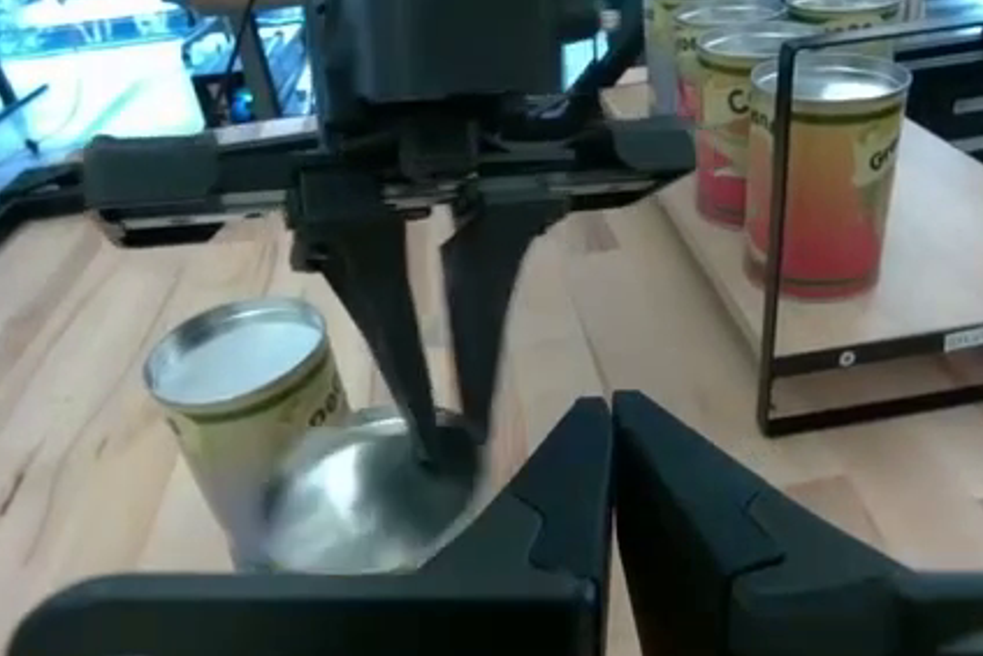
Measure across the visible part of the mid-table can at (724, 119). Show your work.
Real size ≈ 9.9 cm
Edge pixels: (695, 194), (763, 24)
Apparent size = √((763 - 695)² + (194 - 24)²) = 183 px
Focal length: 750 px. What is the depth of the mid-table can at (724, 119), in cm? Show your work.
Distance = focal length × real size / apparent size = 750 × 9.9 / 183 = 40.6 cm
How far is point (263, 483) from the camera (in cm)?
27.7
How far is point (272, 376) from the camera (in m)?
0.265
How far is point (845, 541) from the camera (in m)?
0.064
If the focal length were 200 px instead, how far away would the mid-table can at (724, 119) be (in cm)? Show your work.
Distance = focal length × real size / apparent size = 200 × 9.9 / 183 = 10.8 cm
